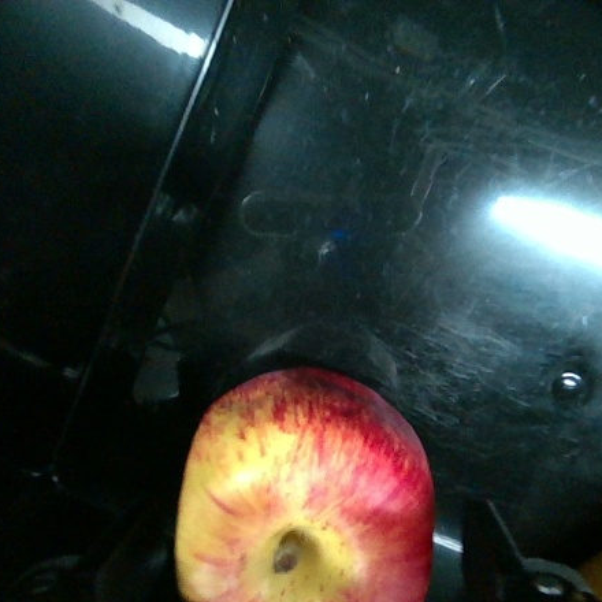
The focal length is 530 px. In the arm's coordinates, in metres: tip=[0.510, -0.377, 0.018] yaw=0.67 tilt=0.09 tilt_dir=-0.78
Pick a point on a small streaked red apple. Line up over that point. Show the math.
Small streaked red apple: at (304, 534)
Going straight down, the gripper lands at: (313, 534)
Error right in the image: about 0.001 m
Error up in the image: about 0.024 m
Image right, in the arm's axes = (cos(yaw), sin(yaw)) = (cos(0.67), sin(0.67)) = (0.784, 0.621)
Image up, in the arm's axes = (-sin(yaw), cos(yaw)) = (-0.621, 0.784)
Move = error right * image right + error up * image up = 0.001 * (0.784, 0.621) + 0.024 * (-0.621, 0.784) = (-0.014, 0.019) m
Goal = tip + move = (0.510, -0.377) + (-0.014, 0.019) = (0.496, -0.358) m
Distance to move = sqrt((-0.014)^2 + 0.019^2) = 0.024 m
Lined up already (within 0.02 m)? 0.024 >= 0.02, so no
